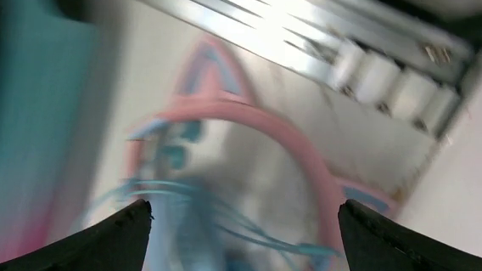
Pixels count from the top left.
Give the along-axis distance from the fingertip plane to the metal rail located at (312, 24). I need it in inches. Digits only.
5.2

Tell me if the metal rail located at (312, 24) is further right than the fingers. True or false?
True

